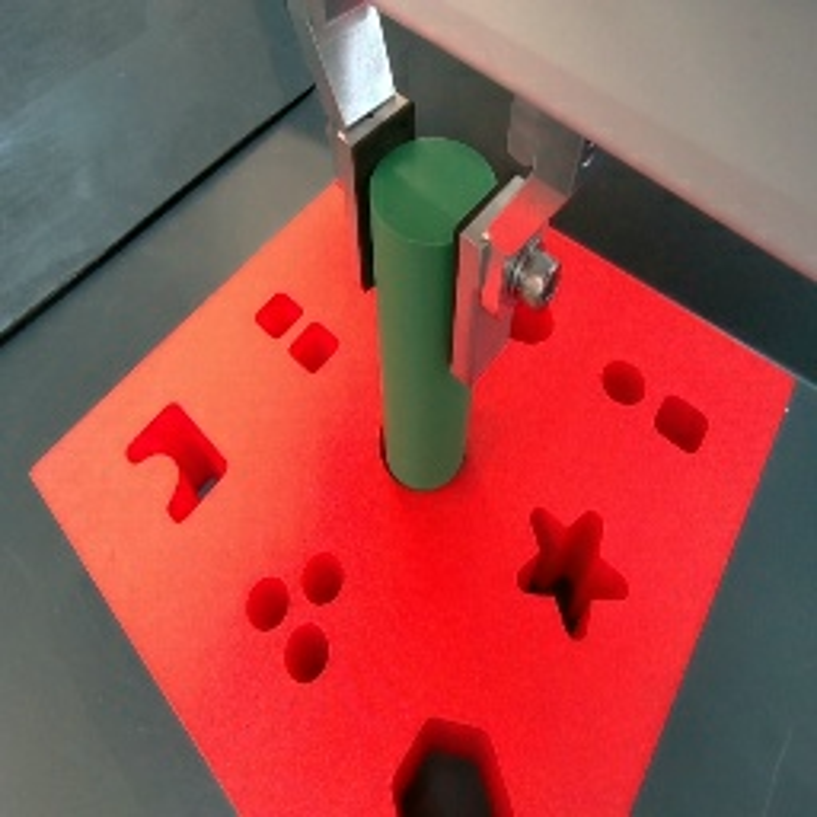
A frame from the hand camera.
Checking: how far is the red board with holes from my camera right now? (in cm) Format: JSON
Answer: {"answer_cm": 16.9}
